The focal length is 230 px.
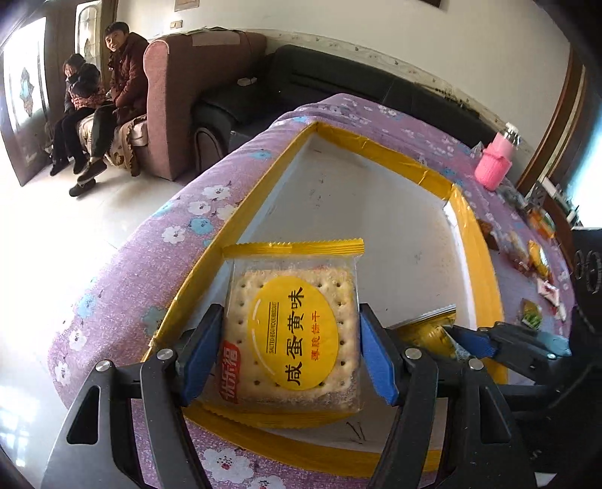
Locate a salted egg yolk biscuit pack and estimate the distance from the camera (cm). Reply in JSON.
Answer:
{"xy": [292, 327], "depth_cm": 10.1}

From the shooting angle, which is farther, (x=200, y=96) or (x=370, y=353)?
(x=200, y=96)

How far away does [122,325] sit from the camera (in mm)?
110

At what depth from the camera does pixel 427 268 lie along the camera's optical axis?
0.199m

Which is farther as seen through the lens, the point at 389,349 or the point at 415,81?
the point at 415,81

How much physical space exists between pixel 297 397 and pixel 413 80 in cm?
185.4

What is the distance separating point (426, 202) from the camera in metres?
0.270

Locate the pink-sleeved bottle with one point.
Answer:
(495, 166)

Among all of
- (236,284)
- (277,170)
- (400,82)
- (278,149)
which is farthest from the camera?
(400,82)

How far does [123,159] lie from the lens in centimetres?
120.3

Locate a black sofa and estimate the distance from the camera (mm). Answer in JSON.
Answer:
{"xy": [331, 87], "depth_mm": 1229}

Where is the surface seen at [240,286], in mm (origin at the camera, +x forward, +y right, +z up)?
(114, -25, -20)

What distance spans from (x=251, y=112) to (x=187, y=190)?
116.3 centimetres

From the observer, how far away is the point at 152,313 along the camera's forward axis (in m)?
0.120

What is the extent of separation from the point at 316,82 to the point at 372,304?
1554 mm

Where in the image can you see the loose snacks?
[531,263]

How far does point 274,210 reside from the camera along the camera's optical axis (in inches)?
7.95

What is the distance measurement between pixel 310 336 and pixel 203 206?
14.1 centimetres

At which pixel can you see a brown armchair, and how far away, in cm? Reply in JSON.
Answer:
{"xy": [196, 94], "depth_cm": 100.8}

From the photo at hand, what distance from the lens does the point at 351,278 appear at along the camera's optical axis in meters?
0.113

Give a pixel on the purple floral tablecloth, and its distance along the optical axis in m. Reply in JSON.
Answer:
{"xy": [124, 286], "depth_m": 0.127}

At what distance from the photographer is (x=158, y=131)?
101.7 cm

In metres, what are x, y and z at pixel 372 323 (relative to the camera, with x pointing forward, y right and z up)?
(0.094, 0.036, -0.034)
